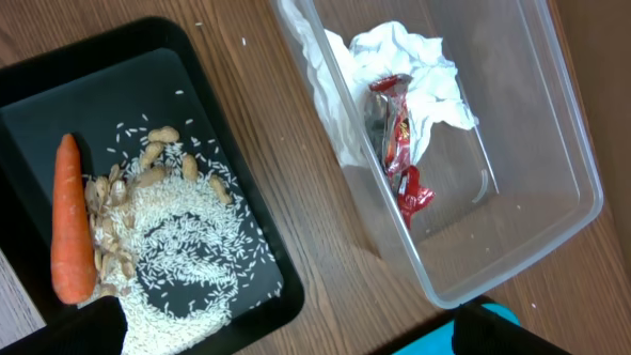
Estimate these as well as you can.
the black tray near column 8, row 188 from gripper fingertips (cm) = 29
left or right from the gripper to the carrot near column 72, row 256 = left
measured depth of the carrot (cm) = 27
